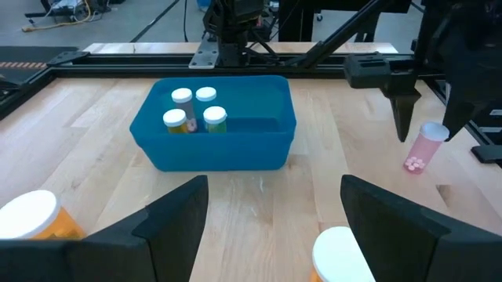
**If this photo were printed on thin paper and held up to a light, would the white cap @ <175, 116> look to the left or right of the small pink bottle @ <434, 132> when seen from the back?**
right

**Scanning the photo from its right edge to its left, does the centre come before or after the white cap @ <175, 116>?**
before

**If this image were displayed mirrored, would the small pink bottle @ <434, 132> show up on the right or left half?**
left

